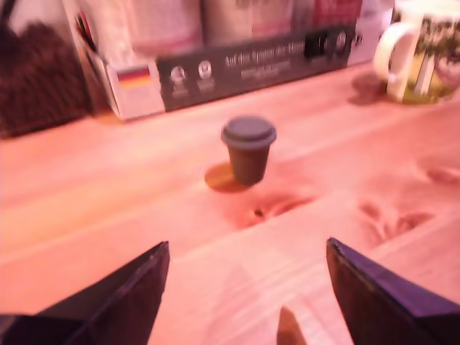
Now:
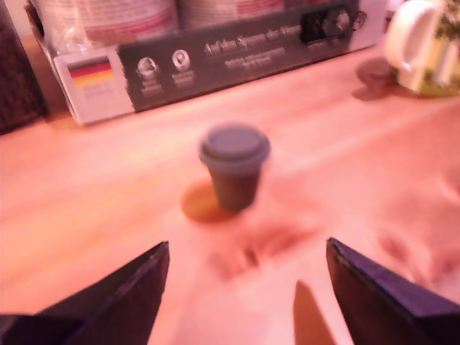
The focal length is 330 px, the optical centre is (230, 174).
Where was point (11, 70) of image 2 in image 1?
[69, 75]
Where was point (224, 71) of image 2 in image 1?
[239, 79]
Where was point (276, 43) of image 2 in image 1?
[283, 57]
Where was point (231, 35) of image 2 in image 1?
[246, 50]
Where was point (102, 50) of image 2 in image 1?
[143, 60]
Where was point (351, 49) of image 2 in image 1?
[347, 63]
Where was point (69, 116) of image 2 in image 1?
[111, 113]
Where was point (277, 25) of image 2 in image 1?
[284, 43]
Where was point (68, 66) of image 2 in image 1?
[117, 72]
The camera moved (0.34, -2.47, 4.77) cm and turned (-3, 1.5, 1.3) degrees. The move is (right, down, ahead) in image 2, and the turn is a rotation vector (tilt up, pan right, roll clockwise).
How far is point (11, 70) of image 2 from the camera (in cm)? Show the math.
Same point in image 1: (69, 75)
Lens distortion: small
Corrected for the turn = (69, 75) rotated by (3, -1.5, -1.3) degrees = (53, 58)
Disparity in x = 53 − 11 = 42 px
Pixels from centre = 53 − 230 = -177 px
Depth = (focal length × move right − pixels from centre × move ahead) ÷ disparity = (330 × 0.34 − (-177) × 4.77) ÷ 42 = (112.2 − (-844.29)) ÷ 42 = 956.49 ÷ 42 = 22.8 cm
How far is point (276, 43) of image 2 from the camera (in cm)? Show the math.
Same point in image 1: (283, 57)
Lens distortion: small
Corrected for the turn = (283, 57) rotated by (3, -1.5, -1.3) degrees = (272, 37)
Disparity in y = 37 − 43 = -6 px, too small to triangulate
Depth by eye ≈ 27.3 cm
